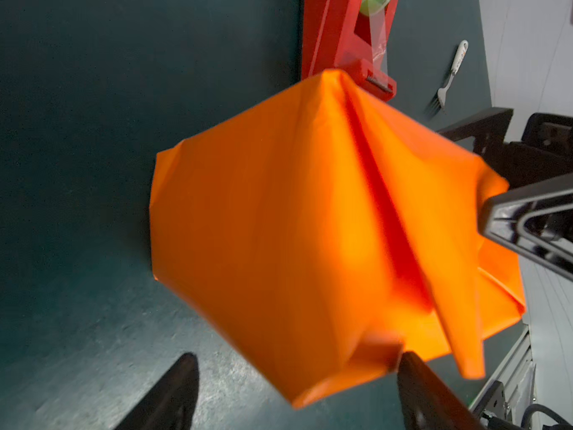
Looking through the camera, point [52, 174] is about 14.9 cm away.
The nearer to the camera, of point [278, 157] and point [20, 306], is point [278, 157].
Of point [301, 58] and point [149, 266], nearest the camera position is point [149, 266].
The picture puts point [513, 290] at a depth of 13.0 cm.
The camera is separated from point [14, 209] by 14.0 cm.
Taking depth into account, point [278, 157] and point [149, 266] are 11.8 cm apart.
